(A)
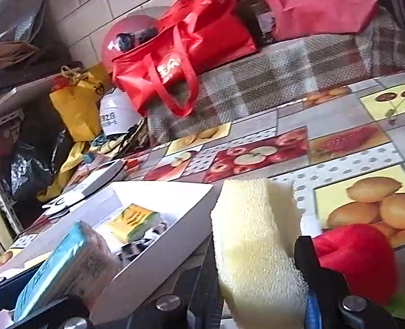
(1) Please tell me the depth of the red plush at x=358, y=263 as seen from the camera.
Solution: 14.3 cm
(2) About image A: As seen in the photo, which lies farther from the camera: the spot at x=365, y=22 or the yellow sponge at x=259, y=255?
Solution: the spot at x=365, y=22
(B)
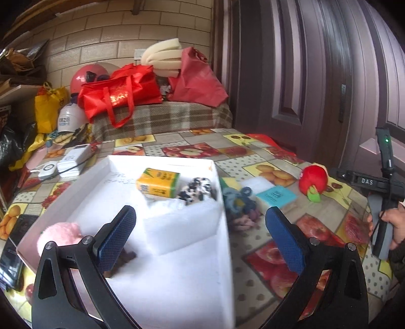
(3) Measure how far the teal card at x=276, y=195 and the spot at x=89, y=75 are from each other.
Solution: 90.7 cm
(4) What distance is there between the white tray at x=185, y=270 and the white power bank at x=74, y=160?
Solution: 36.1 cm
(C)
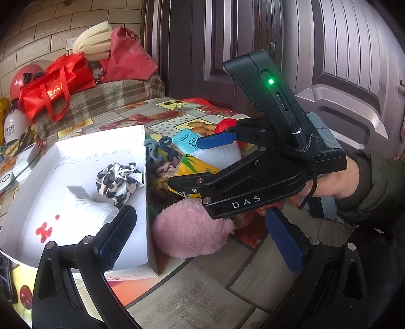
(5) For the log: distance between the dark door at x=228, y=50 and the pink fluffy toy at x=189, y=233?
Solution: 86.5 cm
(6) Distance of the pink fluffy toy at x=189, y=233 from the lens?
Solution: 12.4 cm
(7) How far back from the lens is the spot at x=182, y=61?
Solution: 79.5 cm
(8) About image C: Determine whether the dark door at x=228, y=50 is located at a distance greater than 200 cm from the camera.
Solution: no
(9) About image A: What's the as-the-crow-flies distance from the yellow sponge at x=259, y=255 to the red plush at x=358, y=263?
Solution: 9.0 cm
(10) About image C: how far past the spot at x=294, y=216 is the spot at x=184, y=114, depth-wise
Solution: 31.6 cm
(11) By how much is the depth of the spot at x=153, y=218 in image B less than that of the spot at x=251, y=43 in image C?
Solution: 38.9 cm
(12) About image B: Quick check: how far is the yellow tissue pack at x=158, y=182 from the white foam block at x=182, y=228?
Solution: 11.4 cm
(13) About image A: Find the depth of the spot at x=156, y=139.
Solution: 91.9 cm
